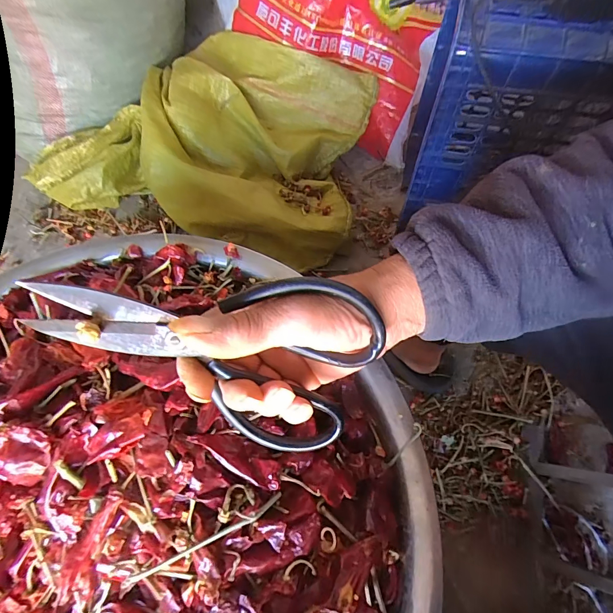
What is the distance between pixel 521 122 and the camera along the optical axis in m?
0.459

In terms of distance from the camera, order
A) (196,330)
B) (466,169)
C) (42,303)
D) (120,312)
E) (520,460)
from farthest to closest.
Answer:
(520,460) → (466,169) → (42,303) → (120,312) → (196,330)

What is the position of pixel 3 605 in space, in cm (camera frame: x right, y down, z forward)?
(-28.8, 28.4, 33.7)

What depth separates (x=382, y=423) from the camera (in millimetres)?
395

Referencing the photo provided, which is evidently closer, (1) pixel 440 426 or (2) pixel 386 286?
(2) pixel 386 286

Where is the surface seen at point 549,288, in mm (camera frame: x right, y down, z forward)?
(148, -11, 216)

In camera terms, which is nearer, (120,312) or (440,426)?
(120,312)

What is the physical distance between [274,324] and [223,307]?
3.4 centimetres

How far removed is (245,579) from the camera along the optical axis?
0.991ft

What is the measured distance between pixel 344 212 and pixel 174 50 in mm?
545

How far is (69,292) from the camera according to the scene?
0.645 ft

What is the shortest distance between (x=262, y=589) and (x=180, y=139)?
0.773m

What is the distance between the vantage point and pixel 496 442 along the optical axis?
64.0 centimetres

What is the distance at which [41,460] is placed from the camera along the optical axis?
32.4 centimetres

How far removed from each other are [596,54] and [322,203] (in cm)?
48.6

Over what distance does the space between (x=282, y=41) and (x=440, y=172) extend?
443mm

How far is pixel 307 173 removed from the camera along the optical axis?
0.828 metres

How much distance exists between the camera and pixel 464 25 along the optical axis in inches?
15.46

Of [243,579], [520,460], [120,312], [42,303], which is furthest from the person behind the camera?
[520,460]

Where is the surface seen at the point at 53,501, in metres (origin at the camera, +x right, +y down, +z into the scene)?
(-0.224, 0.173, 0.314)

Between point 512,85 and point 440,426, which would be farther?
point 440,426

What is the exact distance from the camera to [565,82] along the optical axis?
398 mm

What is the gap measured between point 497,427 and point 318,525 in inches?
18.98
